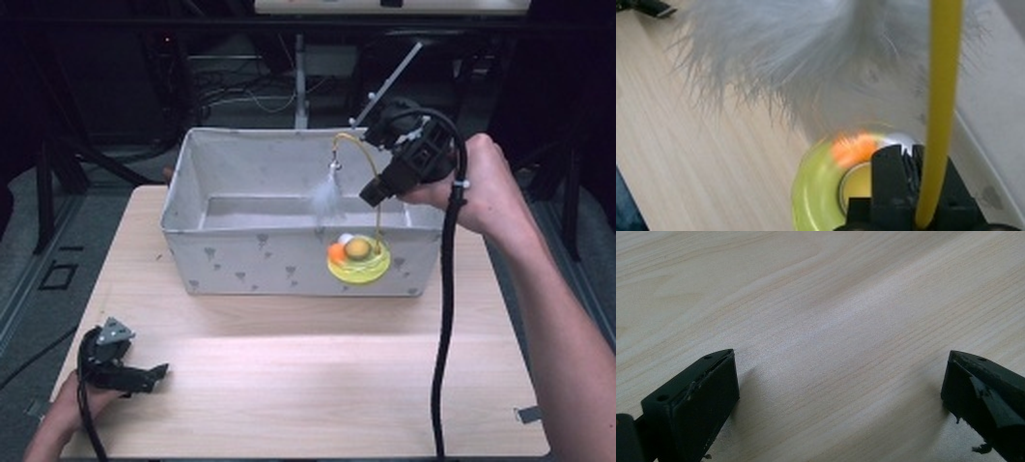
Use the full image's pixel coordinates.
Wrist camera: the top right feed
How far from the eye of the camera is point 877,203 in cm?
8.3

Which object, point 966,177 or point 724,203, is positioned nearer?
point 966,177

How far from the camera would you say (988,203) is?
0.823 ft

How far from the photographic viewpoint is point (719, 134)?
0.462 meters

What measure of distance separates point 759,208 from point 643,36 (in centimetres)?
25.2

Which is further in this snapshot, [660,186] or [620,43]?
[620,43]

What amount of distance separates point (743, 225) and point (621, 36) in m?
0.270

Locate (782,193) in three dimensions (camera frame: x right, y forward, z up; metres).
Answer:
(-0.042, 0.438, -0.089)

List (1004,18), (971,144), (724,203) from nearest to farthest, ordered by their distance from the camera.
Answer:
1. (971,144)
2. (724,203)
3. (1004,18)

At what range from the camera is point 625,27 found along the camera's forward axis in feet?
1.656

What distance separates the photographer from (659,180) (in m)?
0.453

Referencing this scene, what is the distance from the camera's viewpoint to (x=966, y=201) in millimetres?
79

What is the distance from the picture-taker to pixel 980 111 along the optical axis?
0.443m

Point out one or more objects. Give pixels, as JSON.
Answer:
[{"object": "white feather", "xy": [791, 39]}]

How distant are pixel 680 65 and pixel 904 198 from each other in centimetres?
44.1

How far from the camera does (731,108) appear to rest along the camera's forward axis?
1.539 feet

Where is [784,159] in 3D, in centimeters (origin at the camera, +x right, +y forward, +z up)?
(-4.0, 44.8, -5.2)

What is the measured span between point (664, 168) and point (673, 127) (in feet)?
0.156
